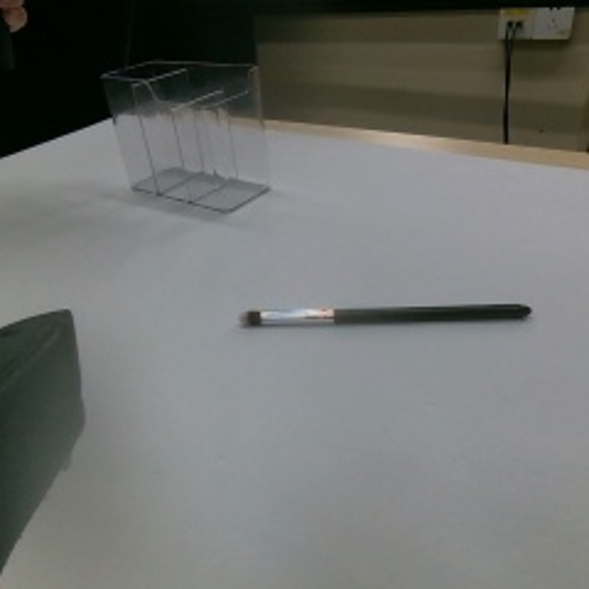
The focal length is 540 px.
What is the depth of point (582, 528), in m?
0.179
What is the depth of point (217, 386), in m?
0.258
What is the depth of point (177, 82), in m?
0.445
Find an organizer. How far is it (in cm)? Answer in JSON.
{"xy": [187, 136], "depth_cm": 40.4}
